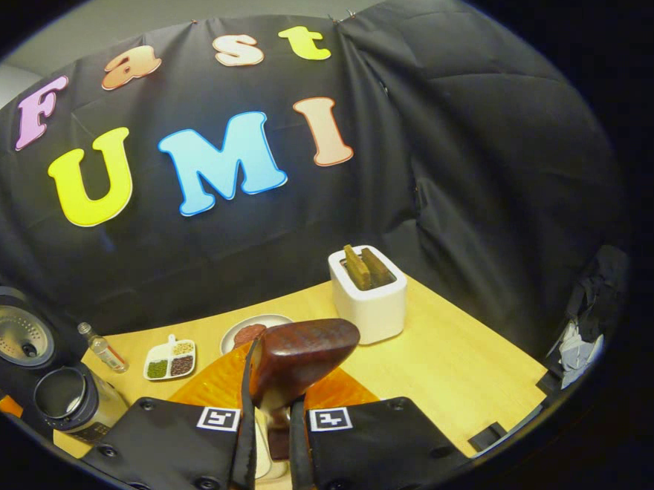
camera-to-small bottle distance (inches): 13.1
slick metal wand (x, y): slick metal wand not visible
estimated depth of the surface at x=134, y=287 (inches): 21.8
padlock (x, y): padlock not found
